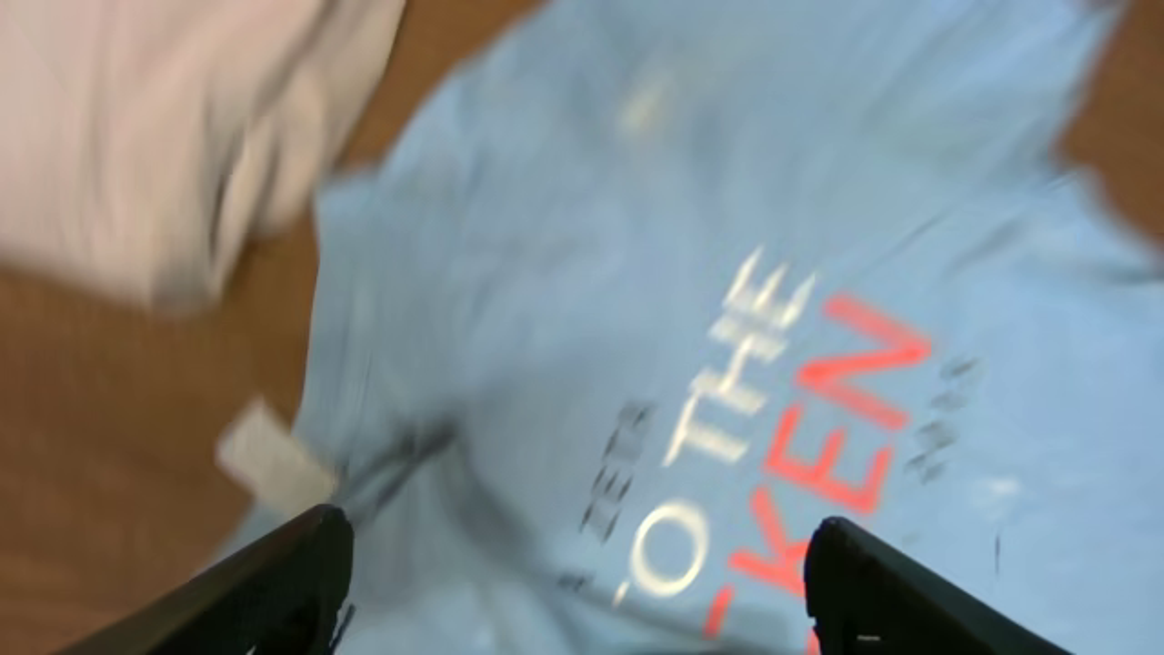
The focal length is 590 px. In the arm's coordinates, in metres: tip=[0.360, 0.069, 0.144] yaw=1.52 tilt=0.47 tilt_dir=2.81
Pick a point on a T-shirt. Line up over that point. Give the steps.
T-shirt: pixel (724, 257)
Where the gripper would land: (530, 406)
Offset right in the picture ~ 0.085 m
Offset up in the picture ~ 0.065 m
Picture right, in the arm's axes = (cos(yaw), sin(yaw)) = (cos(1.52), sin(1.52)) = (0.051, 0.999)
Picture up, in the arm's axes = (-sin(yaw), cos(yaw)) = (-0.999, 0.051)
Move = offset right * picture right + offset up * picture up = 0.085 * (0.051, 0.999) + 0.065 * (-0.999, 0.051) = (-0.061, 0.088) m
New position = tip + move = (0.360, 0.069) + (-0.061, 0.088) = (0.299, 0.157) m
Length of the move = sqrt((-0.061)**2 + 0.088**2) = 0.107 m
Lined up to begin with (within 0.02 m)? 0.107 >= 0.02, so no
